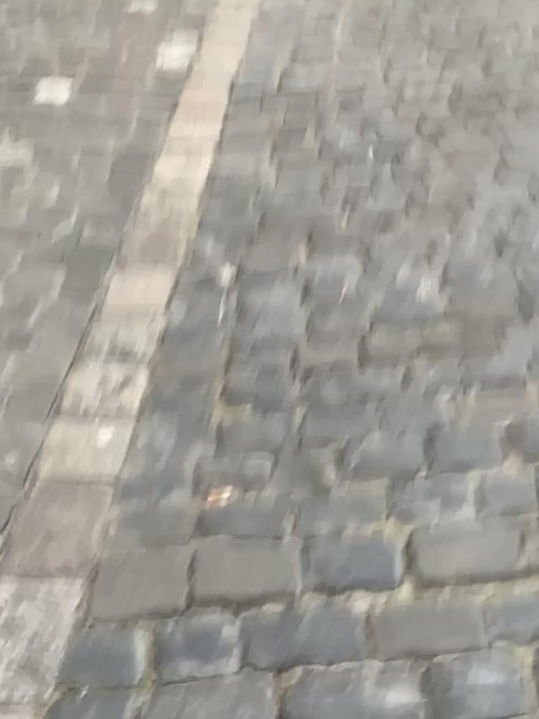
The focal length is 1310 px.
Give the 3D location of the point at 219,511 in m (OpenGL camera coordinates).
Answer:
(-0.08, -0.25, -2.21)

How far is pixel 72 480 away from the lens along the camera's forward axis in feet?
7.53

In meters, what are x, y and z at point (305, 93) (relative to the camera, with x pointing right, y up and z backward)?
(0.10, 0.75, -3.67)

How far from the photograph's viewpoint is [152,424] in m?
2.42

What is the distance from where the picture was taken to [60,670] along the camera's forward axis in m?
1.94

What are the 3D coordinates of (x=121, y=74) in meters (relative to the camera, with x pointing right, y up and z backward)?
(-0.44, 0.85, -3.86)

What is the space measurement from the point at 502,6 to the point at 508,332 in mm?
1974

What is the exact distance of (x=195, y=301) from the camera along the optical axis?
276 centimetres

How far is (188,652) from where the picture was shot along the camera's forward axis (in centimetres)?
195

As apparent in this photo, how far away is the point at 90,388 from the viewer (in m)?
2.52

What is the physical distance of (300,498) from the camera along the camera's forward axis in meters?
2.21

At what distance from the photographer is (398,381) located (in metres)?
2.46

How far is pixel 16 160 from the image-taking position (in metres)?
3.34
